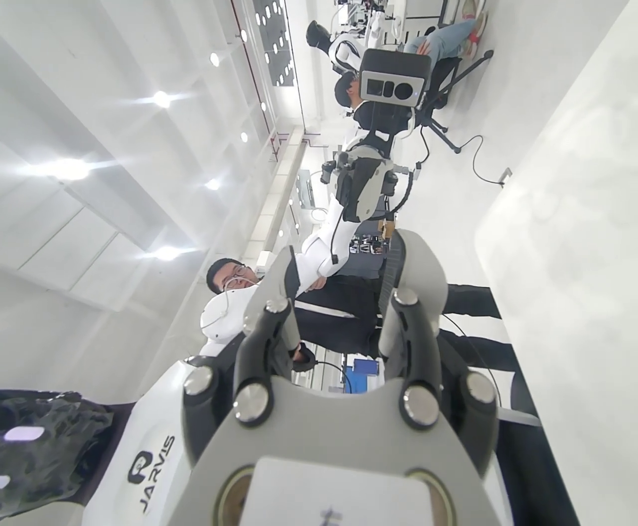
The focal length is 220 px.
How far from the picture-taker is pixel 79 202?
9.075 feet

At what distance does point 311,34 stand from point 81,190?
10.646 feet

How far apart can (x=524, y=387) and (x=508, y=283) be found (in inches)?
25.60

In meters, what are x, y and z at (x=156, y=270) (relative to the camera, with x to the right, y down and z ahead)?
(-2.876, 0.385, 3.515)

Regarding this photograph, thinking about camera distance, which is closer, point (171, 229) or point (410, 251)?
point (410, 251)

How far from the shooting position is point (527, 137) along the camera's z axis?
4.112 ft

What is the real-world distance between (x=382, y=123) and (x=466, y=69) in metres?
2.13

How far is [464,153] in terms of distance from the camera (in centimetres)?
194.5

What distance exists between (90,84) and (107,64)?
1.238 feet

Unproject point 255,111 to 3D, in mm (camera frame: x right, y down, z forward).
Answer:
(-1915, -3118, 5138)

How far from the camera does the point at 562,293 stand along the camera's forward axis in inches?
11.54

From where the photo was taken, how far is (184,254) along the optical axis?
3867 mm

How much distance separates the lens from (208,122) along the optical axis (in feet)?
13.19

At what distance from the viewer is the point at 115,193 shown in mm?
3010

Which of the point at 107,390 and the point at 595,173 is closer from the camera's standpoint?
the point at 595,173

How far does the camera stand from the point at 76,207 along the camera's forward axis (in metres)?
2.75

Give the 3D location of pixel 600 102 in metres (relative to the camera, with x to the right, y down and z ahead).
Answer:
(0.304, -0.166, 0.257)

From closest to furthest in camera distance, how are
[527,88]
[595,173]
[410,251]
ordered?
1. [410,251]
2. [595,173]
3. [527,88]

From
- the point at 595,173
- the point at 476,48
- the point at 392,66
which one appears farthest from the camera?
the point at 476,48

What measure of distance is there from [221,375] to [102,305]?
4394mm

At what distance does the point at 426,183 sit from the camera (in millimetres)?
2871

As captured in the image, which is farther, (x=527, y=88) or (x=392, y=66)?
(x=527, y=88)

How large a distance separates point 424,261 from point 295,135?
6714 millimetres
